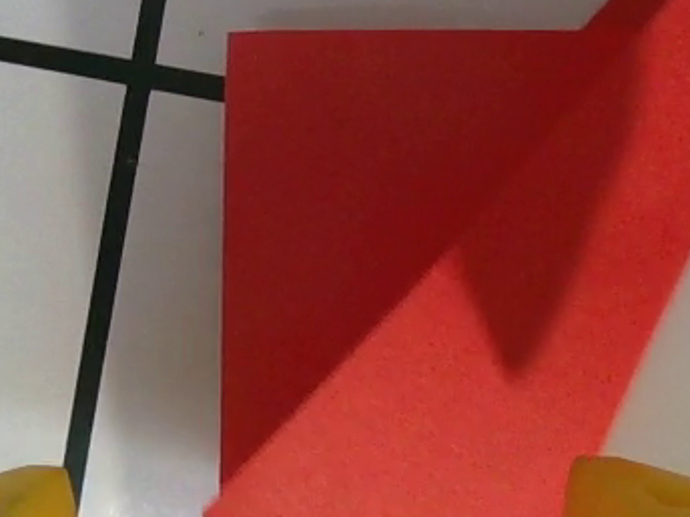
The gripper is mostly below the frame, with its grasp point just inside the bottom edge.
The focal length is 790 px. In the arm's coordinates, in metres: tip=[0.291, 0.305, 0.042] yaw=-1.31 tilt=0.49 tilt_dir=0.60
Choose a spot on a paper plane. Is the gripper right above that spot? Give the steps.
Paper plane: at (420, 329)
Where the gripper would land: (346, 438)
Gap right in the picture: about 0.012 m
Gap up in the picture: about 0.018 m
Picture right, in the arm's axes = (cos(yaw), sin(yaw)) = (cos(-1.31), sin(-1.31)) = (0.258, -0.966)
Picture up, in the arm's axes = (-sin(yaw), cos(yaw)) = (0.966, 0.258)
Move = gap right * picture right + gap up * picture up = 0.012 * (0.258, -0.966) + 0.018 * (0.966, 0.258) = (0.020, -0.007) m
Target = tip + move = (0.291, 0.305) + (0.020, -0.007) = (0.311, 0.298) m
Length of the move = sqrt(0.020^2 + (-0.007)^2) = 0.021 m
Lined up (within 0.02 m)? 0.021 >= 0.02, so no
